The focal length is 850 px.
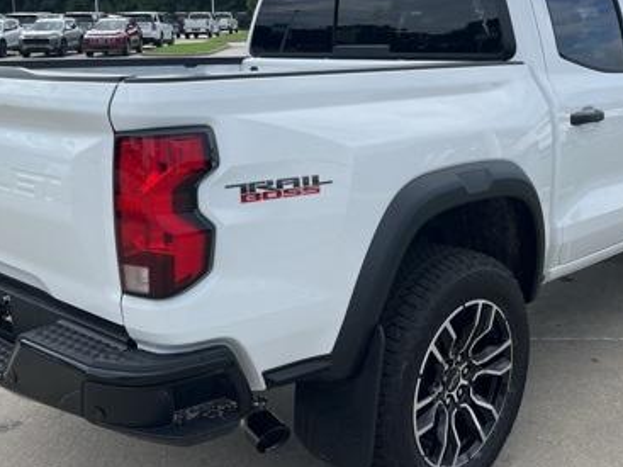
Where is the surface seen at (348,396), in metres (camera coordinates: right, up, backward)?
(0.12, -0.51, -2.71)

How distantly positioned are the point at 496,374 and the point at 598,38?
173 cm

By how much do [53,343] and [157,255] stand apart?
1.43 ft

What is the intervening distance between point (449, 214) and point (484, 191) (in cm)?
27

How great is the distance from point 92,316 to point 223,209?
0.53 m

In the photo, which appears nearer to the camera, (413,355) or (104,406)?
(104,406)

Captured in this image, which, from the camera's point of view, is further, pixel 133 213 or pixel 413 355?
pixel 413 355

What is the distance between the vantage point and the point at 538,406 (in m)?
3.83

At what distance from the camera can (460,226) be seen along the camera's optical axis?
3.38 metres

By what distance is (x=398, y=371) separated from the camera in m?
2.72

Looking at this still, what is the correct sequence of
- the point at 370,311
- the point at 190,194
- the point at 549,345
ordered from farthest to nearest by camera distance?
the point at 549,345
the point at 370,311
the point at 190,194

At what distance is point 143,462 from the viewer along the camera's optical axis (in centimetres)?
345

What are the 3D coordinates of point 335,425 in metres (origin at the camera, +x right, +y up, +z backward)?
(0.08, -0.61, -2.75)

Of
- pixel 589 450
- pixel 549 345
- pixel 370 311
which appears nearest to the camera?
pixel 370 311

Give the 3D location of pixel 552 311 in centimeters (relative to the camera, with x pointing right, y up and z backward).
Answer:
(143, -46, -504)

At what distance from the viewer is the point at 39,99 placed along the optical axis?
239 centimetres

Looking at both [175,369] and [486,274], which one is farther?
[486,274]

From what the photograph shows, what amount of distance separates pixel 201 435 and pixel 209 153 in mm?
755

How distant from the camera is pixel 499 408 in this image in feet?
10.7

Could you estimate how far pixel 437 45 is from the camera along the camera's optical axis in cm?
376

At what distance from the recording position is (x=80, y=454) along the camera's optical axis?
138 inches

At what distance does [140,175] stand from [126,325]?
411 mm

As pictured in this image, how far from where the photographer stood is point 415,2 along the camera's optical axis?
384 centimetres
